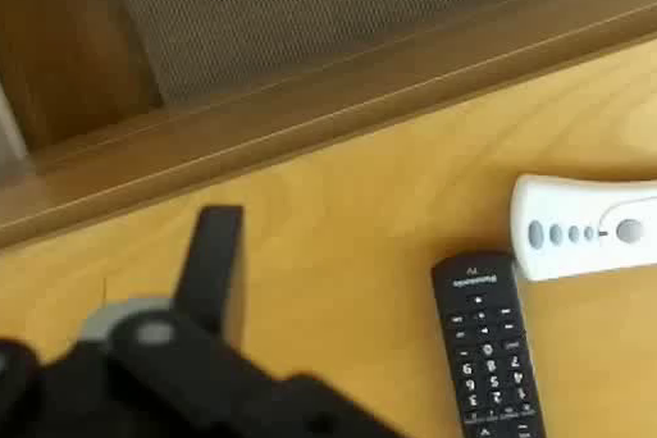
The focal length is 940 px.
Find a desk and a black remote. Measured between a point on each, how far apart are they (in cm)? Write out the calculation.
Desk: pixel (337, 274), depth ≈ 58.6 cm
Black remote: pixel (489, 357), depth ≈ 56.0 cm
Difference across the image ≈ 10.1 cm
Depth difference = 58.6 − 56.0 = 2.6 cm
Distance = √(difference across the image² + depth difference²) = √(10.1² + 2.6²) = 10.4 cm
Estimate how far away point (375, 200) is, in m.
0.572
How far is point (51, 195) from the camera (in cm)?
72.6
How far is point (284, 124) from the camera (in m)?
0.649
